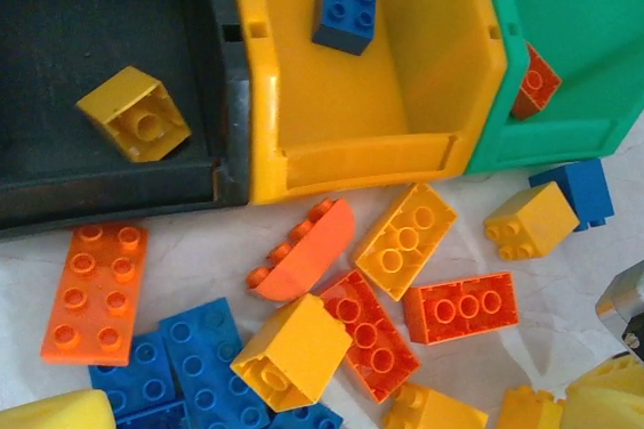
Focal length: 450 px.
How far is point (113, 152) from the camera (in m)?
0.22
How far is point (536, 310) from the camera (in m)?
0.29
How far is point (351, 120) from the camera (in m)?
0.26
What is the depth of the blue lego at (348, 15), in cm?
25.8
